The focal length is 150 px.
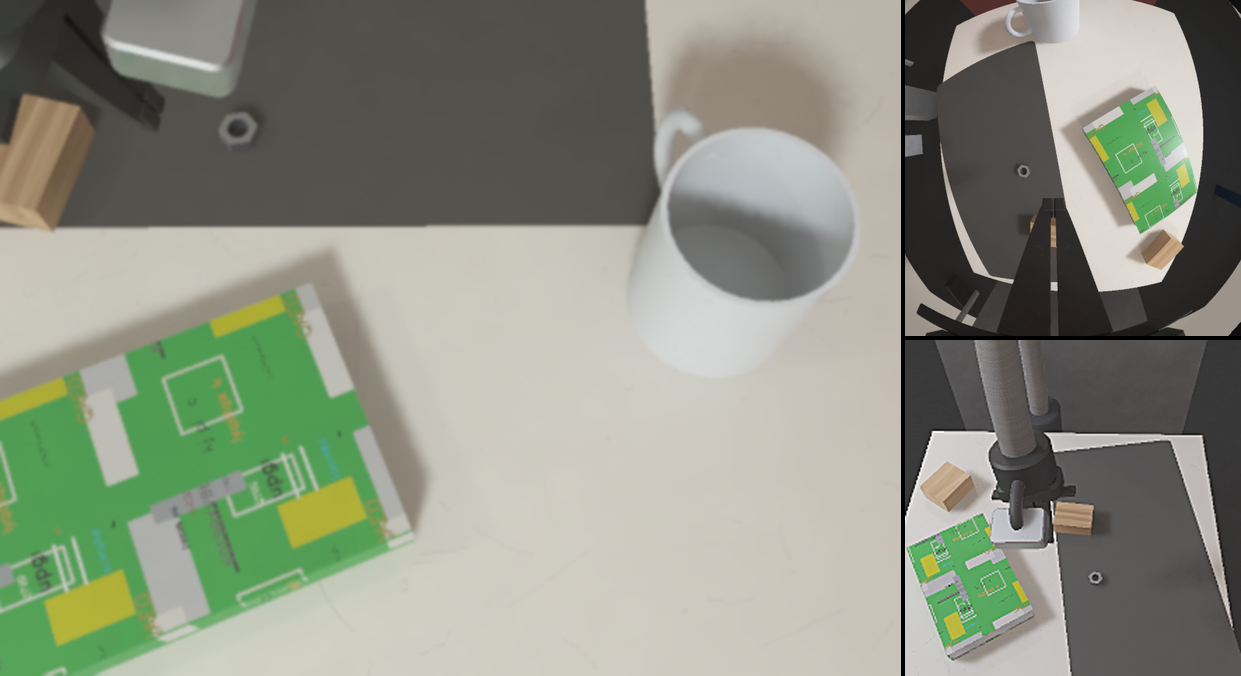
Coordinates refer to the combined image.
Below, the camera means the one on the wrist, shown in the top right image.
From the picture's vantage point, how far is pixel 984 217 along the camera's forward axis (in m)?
0.26

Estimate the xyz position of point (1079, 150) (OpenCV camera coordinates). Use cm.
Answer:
(0.9, -2.7, 23.5)

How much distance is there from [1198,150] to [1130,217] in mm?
193

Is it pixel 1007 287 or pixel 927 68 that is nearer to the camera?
pixel 1007 287

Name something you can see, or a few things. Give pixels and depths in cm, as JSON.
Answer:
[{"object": "book", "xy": [1144, 157], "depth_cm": 20.4}, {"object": "mug", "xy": [1047, 19], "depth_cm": 13.5}, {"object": "block", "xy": [1162, 250], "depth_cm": 23.1}, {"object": "nut", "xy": [1021, 171], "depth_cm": 23.7}]

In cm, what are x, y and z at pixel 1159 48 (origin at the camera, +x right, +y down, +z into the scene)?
(18.1, -23.0, 19.4)

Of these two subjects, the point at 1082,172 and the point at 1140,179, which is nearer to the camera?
the point at 1140,179

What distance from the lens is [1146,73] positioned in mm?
207

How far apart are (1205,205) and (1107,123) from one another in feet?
6.02

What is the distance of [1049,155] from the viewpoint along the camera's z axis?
23.7 cm

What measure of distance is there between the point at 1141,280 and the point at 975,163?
1.600ft

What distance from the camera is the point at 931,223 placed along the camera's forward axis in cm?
132.3

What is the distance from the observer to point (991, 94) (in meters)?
0.22

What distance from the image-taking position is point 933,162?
3.801ft

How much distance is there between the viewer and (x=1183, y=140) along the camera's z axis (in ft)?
0.75

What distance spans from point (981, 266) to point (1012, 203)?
25.2cm

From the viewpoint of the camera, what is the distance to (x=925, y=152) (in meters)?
1.14

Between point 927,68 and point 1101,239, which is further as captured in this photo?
point 927,68
